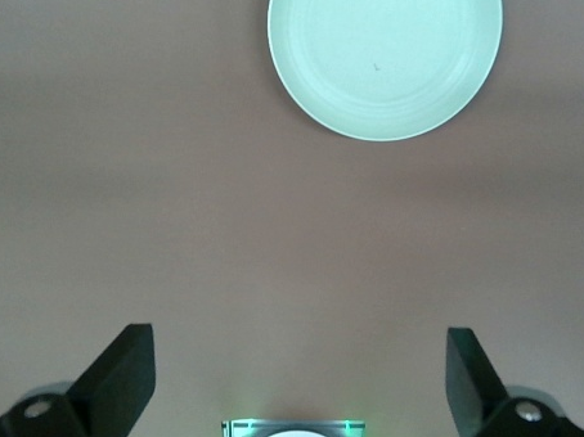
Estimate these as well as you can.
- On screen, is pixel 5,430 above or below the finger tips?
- Below
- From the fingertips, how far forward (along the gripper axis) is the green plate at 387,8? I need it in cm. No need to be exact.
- 35 centimetres
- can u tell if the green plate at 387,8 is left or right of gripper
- Right
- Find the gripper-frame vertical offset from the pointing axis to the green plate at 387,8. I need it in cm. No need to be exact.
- Up by 17 centimetres
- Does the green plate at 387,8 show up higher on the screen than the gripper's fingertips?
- Yes
